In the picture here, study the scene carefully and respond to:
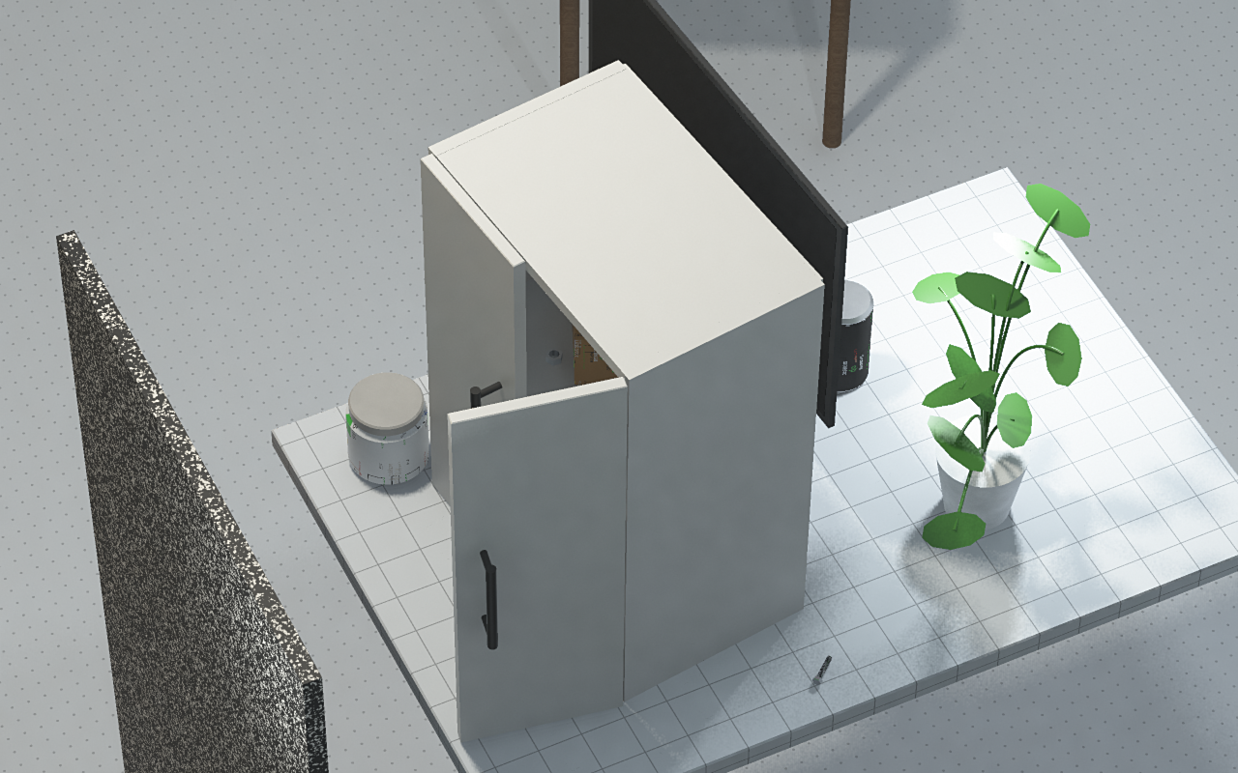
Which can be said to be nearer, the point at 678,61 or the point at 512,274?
the point at 512,274

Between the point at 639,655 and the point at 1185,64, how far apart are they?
7.258 feet

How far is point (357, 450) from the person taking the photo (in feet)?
16.017

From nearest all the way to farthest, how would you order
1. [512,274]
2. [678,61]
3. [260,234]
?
[512,274] → [678,61] → [260,234]

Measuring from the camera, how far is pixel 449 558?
484.5 cm

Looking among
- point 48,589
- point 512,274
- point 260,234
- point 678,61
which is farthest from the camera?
point 260,234

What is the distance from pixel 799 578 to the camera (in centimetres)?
475.8

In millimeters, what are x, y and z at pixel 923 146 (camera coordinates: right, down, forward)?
(440, -348, 6476)

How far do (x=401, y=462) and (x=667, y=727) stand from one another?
438mm

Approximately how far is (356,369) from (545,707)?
157.8 centimetres

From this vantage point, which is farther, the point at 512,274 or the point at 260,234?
the point at 260,234

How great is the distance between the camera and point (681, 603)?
15.273 ft

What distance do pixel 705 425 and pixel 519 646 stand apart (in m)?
0.322

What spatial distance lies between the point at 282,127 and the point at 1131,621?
147.2 cm

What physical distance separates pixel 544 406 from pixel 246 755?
0.554 meters

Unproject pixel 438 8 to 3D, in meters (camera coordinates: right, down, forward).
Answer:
(-0.268, -0.563, 6.654)

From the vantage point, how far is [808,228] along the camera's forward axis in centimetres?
461.1

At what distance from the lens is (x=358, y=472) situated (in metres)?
4.911

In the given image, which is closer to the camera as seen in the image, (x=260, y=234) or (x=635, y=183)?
(x=635, y=183)

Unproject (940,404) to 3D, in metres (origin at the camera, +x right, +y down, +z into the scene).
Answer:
(0.333, 0.019, 4.638)

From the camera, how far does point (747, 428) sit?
4505mm

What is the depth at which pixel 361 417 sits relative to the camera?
4.848 metres

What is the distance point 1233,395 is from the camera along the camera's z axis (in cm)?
616.9
